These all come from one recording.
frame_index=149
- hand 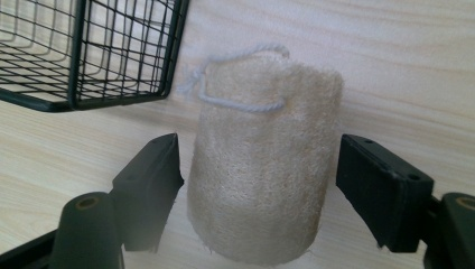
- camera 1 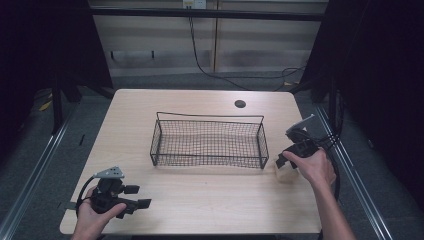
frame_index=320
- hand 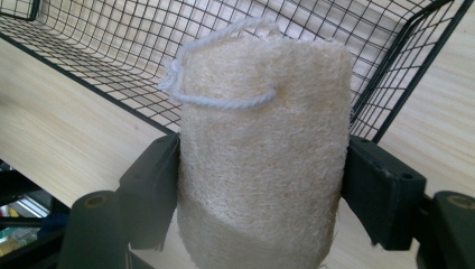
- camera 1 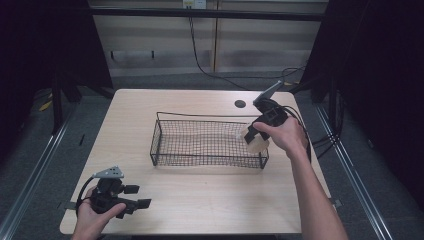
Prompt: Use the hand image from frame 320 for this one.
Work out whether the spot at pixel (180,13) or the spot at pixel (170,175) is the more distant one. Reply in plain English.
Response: Given the spot at pixel (180,13) and the spot at pixel (170,175), the farther one from the lens is the spot at pixel (180,13).

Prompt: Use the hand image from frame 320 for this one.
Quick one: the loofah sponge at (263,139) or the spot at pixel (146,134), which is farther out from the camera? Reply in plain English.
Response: Given the spot at pixel (146,134) and the loofah sponge at (263,139), the farther one from the lens is the spot at pixel (146,134).

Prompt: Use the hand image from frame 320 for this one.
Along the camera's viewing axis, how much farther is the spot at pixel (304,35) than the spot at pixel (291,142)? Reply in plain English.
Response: How much farther the spot at pixel (304,35) is than the spot at pixel (291,142) from the camera: 13.8cm.

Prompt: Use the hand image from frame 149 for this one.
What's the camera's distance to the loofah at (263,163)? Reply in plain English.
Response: The loofah at (263,163) is at a depth of 7.0cm.

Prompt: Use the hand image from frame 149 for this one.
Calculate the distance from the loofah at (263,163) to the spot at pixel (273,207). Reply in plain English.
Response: The loofah at (263,163) and the spot at pixel (273,207) sit about 1.4cm from each other.

